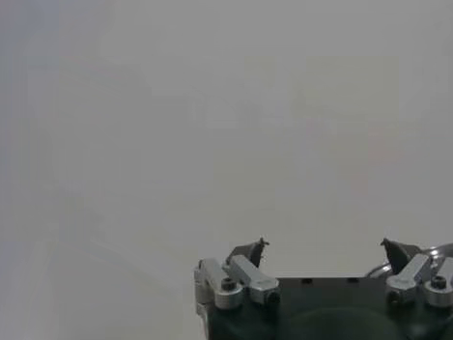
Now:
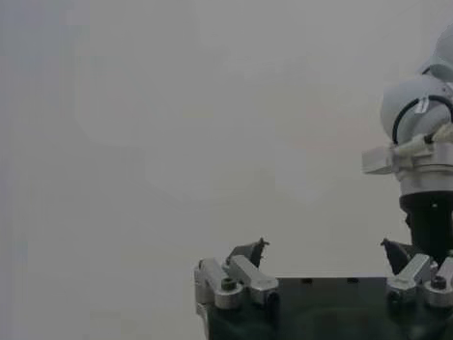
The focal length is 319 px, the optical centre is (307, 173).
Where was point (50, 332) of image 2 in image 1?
[53, 290]
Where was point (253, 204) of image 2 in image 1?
[245, 169]
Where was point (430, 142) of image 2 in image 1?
moved
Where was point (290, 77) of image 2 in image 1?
[281, 42]
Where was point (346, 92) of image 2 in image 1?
[338, 58]
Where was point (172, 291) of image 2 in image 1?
[168, 252]
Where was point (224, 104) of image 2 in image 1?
[215, 69]
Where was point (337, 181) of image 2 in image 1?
[328, 147]
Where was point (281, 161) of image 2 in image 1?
[273, 127]
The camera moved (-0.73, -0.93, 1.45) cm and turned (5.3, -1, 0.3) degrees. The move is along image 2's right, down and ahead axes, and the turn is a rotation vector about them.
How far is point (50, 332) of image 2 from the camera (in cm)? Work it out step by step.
In image 1: (53, 290)
Lens distortion: small
With the camera's turn undone = (53, 290) rotated by (-5.3, 1, -0.3) degrees = (53, 324)
Parallax in y = 324 - 332 = -8 px, too small to triangulate
Estimated depth ≈ 61.2 cm
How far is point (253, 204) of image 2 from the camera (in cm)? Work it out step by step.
In image 1: (245, 169)
Lens distortion: small
With the camera's turn undone = (245, 169) rotated by (-5.3, 1, -0.3) degrees = (251, 199)
Parallax in y = 199 - 204 = -5 px, too small to triangulate
Estimated depth ≈ 68.8 cm
